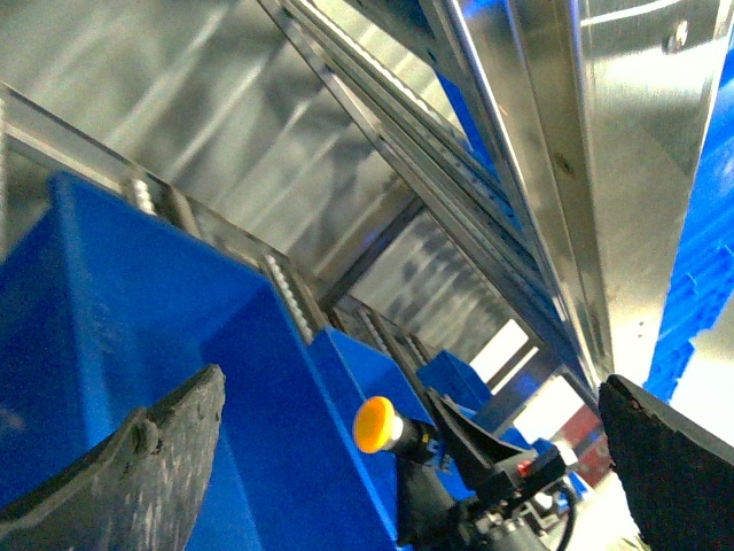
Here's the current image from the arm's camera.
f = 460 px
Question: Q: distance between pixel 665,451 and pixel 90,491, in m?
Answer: 0.097 m

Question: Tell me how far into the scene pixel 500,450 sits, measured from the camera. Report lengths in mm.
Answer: 333 mm

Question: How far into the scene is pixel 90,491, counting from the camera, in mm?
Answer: 65 mm

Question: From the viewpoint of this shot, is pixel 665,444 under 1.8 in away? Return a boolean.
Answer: false

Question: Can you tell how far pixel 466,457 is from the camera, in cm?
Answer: 32.7 cm

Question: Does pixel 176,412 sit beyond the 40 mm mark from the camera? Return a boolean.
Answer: true

